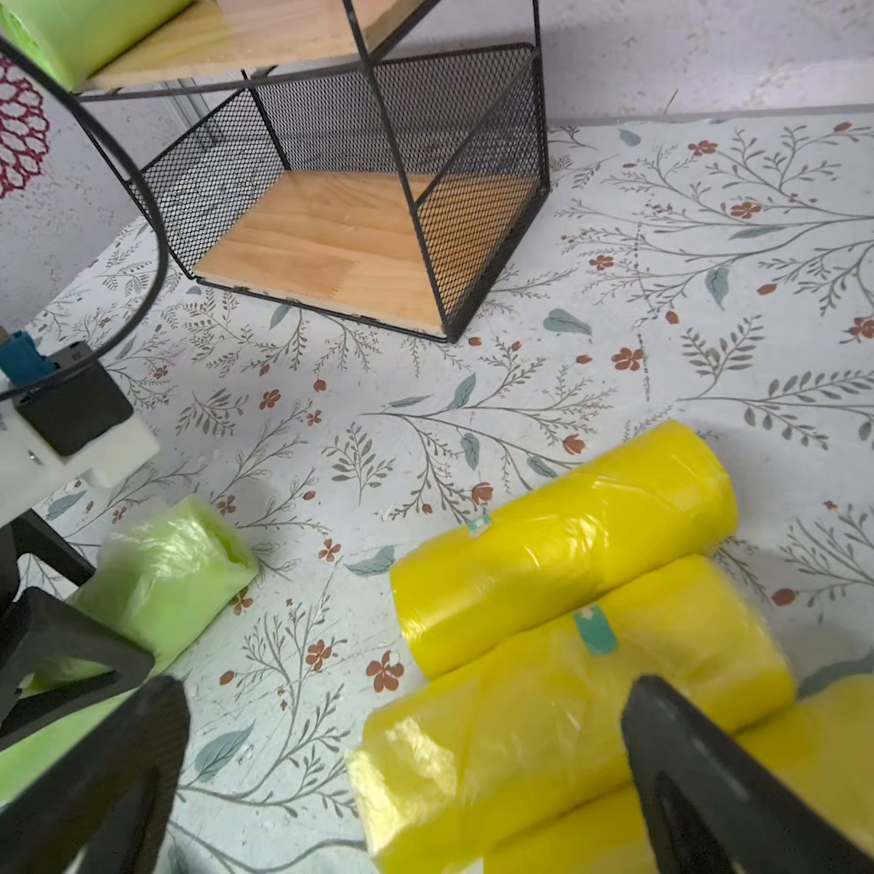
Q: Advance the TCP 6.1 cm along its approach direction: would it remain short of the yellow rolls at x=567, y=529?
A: yes
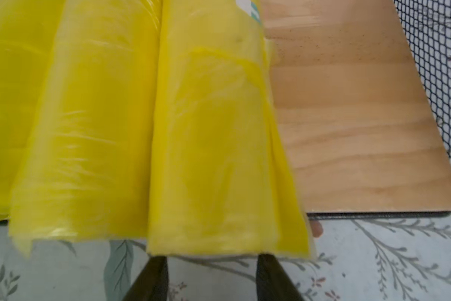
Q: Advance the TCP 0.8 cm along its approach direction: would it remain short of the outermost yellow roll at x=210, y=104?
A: yes
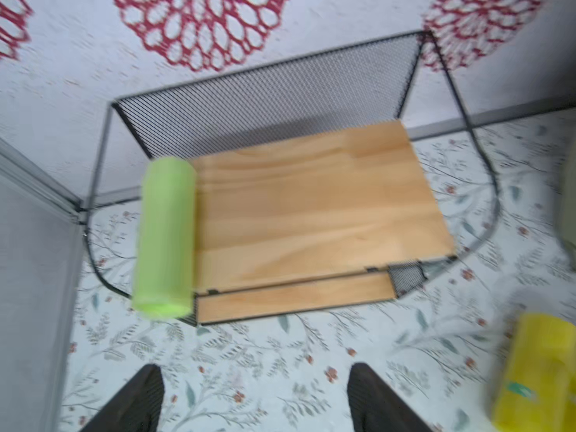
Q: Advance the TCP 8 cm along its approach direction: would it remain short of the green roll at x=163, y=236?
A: yes
